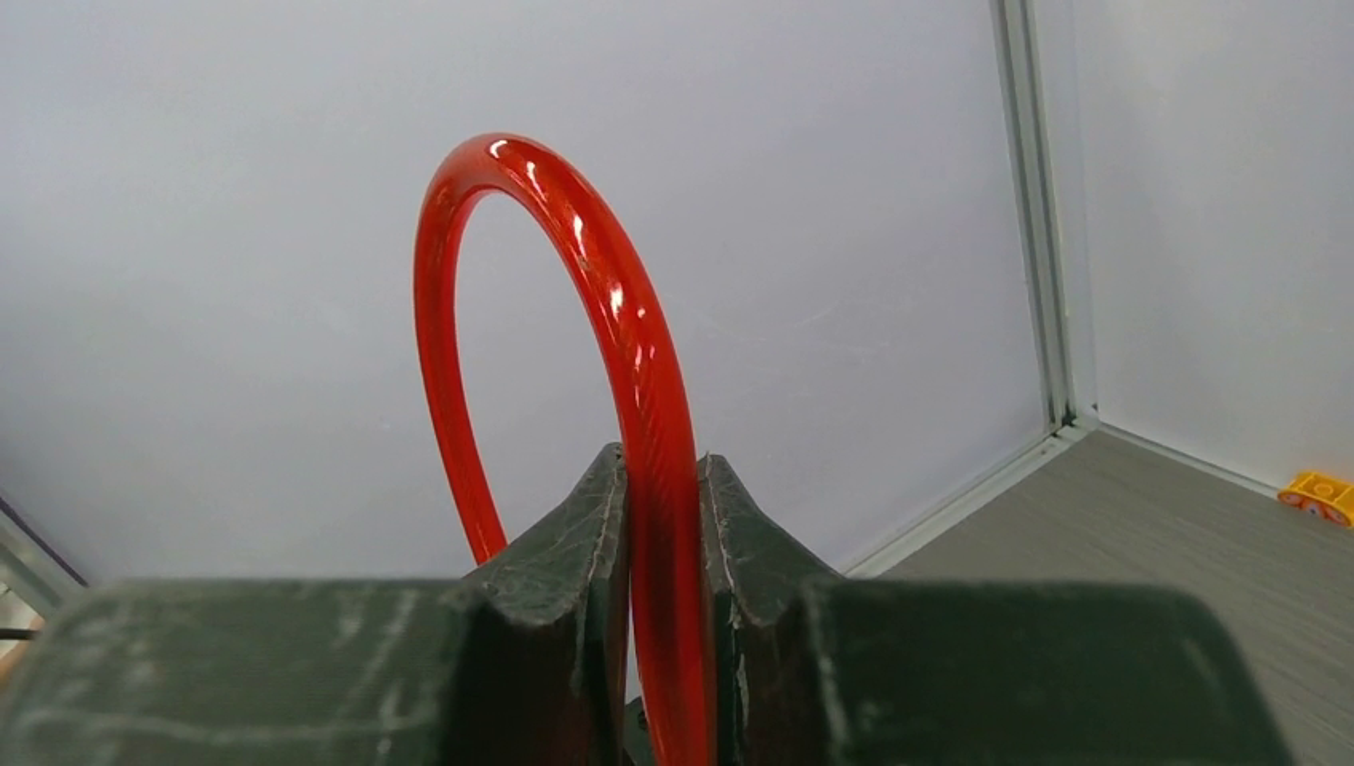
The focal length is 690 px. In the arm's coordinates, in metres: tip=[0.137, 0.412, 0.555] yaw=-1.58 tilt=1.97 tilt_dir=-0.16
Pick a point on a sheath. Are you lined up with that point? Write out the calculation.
Sheath: pixel (647, 481)
Spot straight below the gripper: (666, 462)
Error right in the picture ≈ 0.002 m
Error up in the picture ≈ -0.027 m
Picture right, in the arm's axes = (cos(yaw), sin(yaw)) = (cos(-1.58), sin(-1.58)) = (-0.009, -1.000)
Picture up, in the arm's axes = (-sin(yaw), cos(yaw)) = (1.000, -0.009)
Move = error right × picture right + error up × picture up = 0.002 × (-0.009, -1.000) + (-0.027) × (1.000, -0.009) = (-0.027, -0.002) m
Goal = tip + move = (0.137, 0.412) + (-0.027, -0.002) = (0.110, 0.410) m
Distance to move = √((-0.027)² + (-0.002)²) = 0.027 m
Lined up (within 0.02 m)? 0.027 ≥ 0.02, so no
